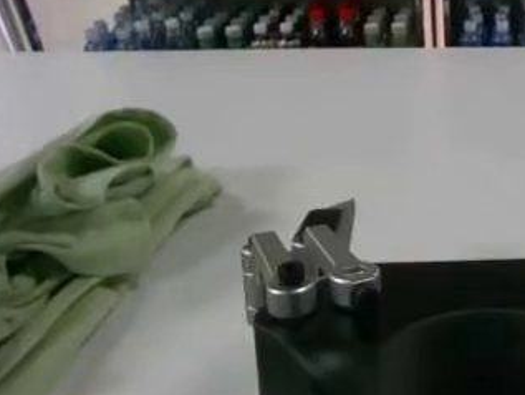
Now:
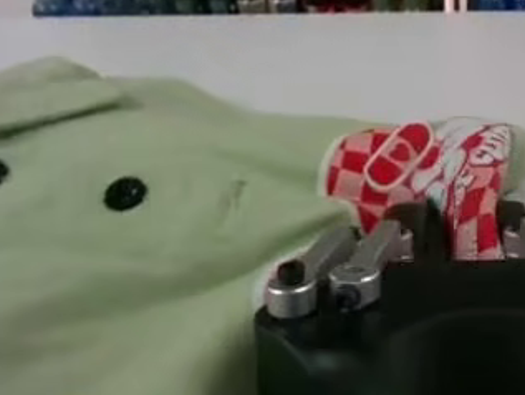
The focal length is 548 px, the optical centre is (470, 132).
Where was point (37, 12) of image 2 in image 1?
[87, 50]
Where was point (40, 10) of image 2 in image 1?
[89, 49]
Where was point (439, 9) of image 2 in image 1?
[422, 47]
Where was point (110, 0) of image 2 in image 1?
[146, 41]
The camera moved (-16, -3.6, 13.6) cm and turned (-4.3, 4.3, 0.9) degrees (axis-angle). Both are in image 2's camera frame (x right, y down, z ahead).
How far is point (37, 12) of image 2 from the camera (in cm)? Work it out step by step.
Same point in image 1: (87, 50)
Lens distortion: too large to triangulate
Estimated depth ≈ 118.1 cm
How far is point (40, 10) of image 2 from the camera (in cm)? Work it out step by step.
Same point in image 1: (89, 49)
Lens distortion: too large to triangulate
Estimated depth ≈ 118.2 cm
